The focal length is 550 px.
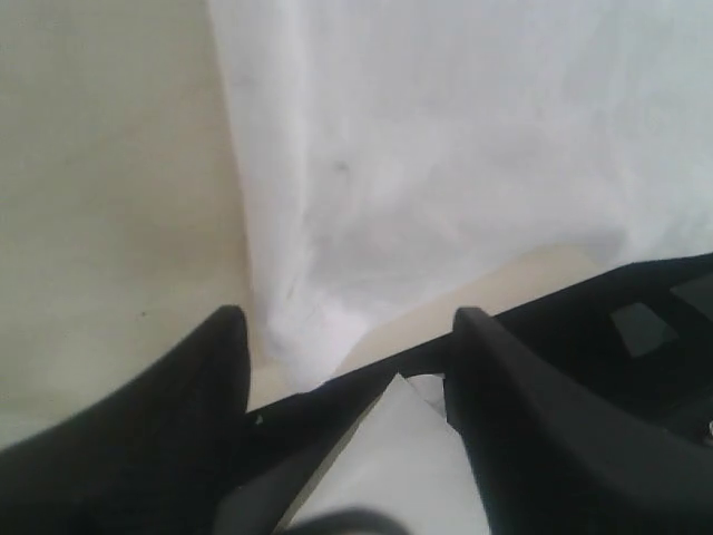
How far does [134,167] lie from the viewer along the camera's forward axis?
0.101 meters

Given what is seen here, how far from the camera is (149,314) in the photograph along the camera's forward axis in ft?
0.399

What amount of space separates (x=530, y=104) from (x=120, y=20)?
8.8cm

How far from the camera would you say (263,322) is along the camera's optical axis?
12.9cm

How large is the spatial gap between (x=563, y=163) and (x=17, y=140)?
0.120 m

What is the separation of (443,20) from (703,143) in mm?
101

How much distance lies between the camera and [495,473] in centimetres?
9.0

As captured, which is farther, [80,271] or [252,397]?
[252,397]

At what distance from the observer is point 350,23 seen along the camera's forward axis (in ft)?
0.330

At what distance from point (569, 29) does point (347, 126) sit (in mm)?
54

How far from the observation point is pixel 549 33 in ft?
0.391

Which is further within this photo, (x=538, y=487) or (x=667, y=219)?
(x=667, y=219)

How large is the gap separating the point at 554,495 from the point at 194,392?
0.055 meters

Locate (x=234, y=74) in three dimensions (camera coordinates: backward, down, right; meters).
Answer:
(-0.097, -0.030, -0.021)

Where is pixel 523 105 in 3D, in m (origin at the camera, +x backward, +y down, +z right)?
(-0.127, -0.032, 0.039)

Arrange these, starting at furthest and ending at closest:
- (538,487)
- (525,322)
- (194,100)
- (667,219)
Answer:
1. (525,322)
2. (667,219)
3. (194,100)
4. (538,487)

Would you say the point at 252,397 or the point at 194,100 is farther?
the point at 252,397

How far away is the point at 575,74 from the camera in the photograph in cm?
12.8

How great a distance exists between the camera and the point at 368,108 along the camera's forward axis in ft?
0.365

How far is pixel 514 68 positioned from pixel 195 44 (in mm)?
68

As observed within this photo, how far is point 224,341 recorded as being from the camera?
10.6 centimetres

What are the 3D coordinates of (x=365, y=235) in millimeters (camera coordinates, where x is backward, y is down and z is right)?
(-130, -2, 3)

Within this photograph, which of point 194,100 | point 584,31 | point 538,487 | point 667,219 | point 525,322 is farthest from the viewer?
point 525,322
